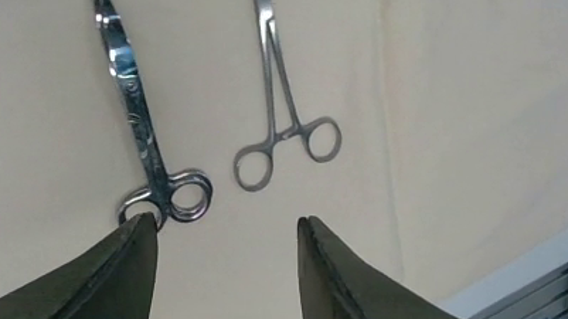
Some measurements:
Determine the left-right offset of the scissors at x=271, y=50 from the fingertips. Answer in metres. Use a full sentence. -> To line the gripper up with the scissors at x=271, y=50, it needs to move 0.015 metres to the right.
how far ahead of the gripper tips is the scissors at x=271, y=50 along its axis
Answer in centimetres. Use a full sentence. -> Depth-wise, along the approach, the scissors at x=271, y=50 lies in front of the fingers by 15.1 centimetres.
